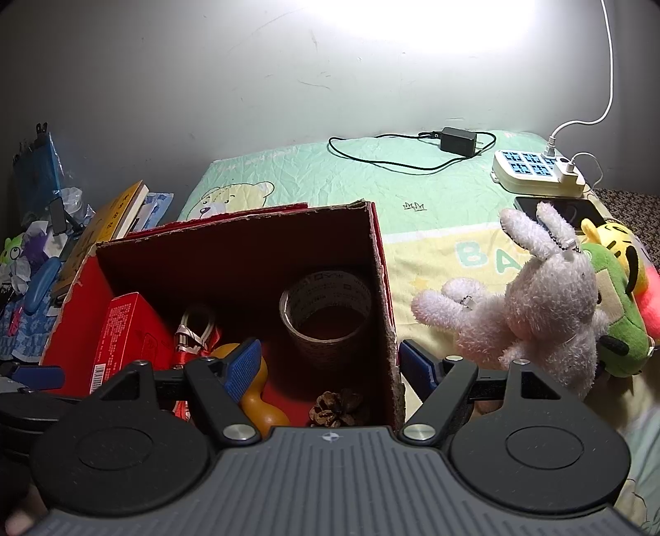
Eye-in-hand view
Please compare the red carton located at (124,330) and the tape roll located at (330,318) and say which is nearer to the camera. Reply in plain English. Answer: Of the red carton located at (124,330) and the tape roll located at (330,318), nearest the camera position is the red carton.
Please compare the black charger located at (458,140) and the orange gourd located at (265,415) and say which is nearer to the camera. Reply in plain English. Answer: Of the black charger located at (458,140) and the orange gourd located at (265,415), nearest the camera position is the orange gourd.
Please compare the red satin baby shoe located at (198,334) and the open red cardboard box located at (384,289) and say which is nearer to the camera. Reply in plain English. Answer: Of the red satin baby shoe located at (198,334) and the open red cardboard box located at (384,289), nearest the camera position is the open red cardboard box.
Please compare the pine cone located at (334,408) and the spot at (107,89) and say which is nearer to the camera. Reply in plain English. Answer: Of the pine cone located at (334,408) and the spot at (107,89), nearest the camera position is the pine cone located at (334,408).
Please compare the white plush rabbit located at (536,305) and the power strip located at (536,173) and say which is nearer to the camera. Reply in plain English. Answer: Of the white plush rabbit located at (536,305) and the power strip located at (536,173), nearest the camera position is the white plush rabbit.
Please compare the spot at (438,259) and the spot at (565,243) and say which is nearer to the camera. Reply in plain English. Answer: Of the spot at (438,259) and the spot at (565,243), nearest the camera position is the spot at (565,243).
